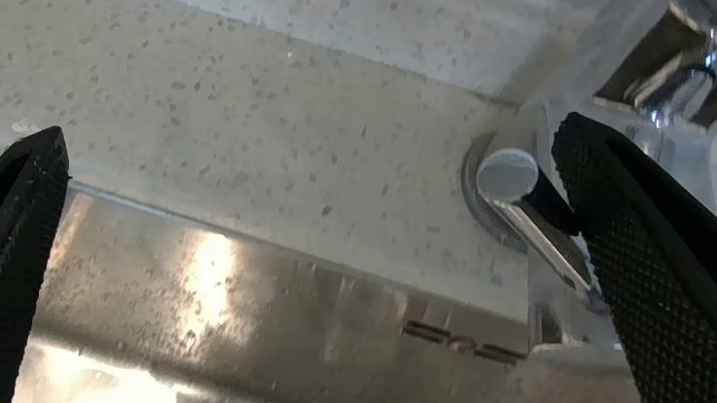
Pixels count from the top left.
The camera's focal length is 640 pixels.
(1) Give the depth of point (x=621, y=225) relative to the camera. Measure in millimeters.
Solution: 100
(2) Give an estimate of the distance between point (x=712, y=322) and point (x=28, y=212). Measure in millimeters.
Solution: 91
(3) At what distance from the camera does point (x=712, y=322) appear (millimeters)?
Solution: 79
